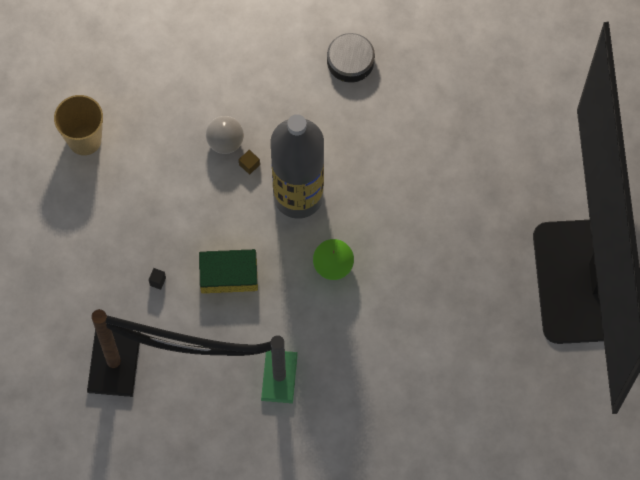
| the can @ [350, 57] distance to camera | 3.45 m. |
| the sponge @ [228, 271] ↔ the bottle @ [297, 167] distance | 0.25 m. |
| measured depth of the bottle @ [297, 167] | 3.17 m. |
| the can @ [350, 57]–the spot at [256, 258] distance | 0.41 m. |
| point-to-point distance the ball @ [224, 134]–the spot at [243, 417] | 0.49 m. |
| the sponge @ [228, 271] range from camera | 3.31 m. |
